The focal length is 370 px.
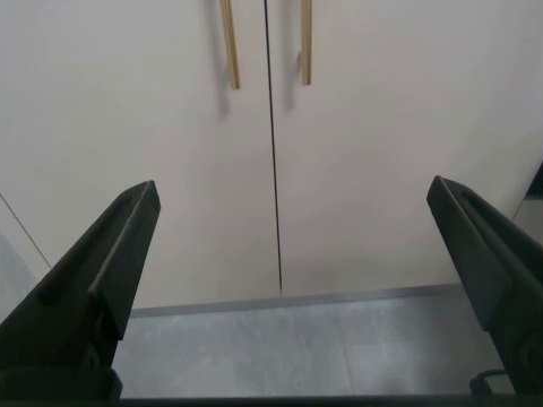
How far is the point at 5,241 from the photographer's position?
54.0 cm

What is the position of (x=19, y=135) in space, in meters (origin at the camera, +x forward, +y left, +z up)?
(0.424, 0.296, 0.080)

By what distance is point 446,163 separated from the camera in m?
0.506

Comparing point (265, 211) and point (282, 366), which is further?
point (282, 366)

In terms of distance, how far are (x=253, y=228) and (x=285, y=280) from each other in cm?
15.8

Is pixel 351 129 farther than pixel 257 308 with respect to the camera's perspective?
No

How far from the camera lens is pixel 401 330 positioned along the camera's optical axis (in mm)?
777

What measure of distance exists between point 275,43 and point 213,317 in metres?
0.627

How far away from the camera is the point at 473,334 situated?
76.6 centimetres

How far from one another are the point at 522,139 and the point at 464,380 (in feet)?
1.554

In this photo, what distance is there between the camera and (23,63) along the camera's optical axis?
1.212ft

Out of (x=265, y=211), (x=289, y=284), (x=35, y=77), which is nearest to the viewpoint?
(x=35, y=77)

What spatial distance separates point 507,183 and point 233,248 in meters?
0.427

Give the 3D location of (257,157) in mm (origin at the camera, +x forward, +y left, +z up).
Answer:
(474, 19, 59)

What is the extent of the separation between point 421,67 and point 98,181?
41.7cm

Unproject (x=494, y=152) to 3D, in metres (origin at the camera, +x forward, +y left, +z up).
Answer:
(0.499, -0.303, 0.070)

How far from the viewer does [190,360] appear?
2.449 feet

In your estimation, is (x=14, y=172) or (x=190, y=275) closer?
(x=14, y=172)

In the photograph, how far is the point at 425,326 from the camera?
2.564ft

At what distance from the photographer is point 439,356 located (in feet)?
2.398

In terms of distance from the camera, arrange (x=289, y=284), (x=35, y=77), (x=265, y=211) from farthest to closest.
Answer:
(x=289, y=284)
(x=265, y=211)
(x=35, y=77)

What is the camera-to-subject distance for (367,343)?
0.759 meters

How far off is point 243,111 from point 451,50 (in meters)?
0.236
